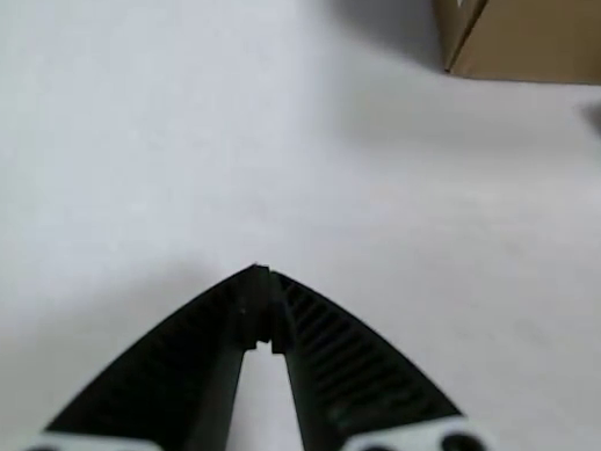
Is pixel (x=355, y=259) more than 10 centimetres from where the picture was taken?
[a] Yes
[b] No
[a] Yes
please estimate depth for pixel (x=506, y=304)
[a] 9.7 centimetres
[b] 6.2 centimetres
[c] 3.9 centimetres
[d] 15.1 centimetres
[d] 15.1 centimetres
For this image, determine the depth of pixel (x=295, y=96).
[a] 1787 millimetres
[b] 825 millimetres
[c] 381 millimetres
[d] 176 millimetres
[d] 176 millimetres
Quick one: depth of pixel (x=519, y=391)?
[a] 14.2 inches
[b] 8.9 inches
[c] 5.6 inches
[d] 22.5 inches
[c] 5.6 inches
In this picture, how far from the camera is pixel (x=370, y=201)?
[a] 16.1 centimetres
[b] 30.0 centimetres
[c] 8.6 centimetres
[a] 16.1 centimetres
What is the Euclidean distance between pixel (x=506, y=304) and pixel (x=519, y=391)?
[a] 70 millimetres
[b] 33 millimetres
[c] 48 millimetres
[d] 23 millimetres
[d] 23 millimetres
